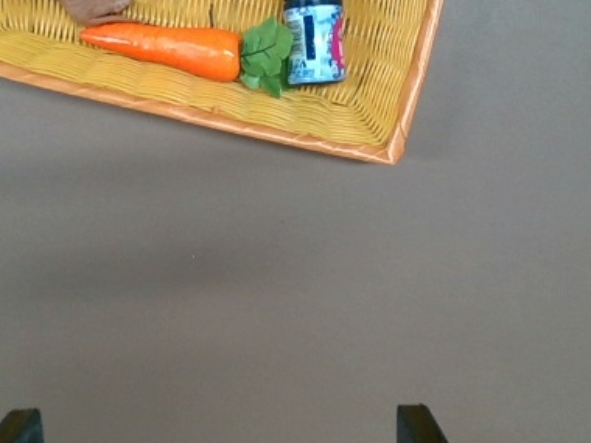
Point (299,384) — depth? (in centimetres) About 58 cm.
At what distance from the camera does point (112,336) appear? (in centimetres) About 56 cm.
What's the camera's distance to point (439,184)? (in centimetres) About 54 cm.
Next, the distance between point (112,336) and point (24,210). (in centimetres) About 14 cm.
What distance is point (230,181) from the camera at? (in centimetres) About 53 cm.
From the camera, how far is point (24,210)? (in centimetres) About 53 cm.
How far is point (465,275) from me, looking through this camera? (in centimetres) About 56 cm.
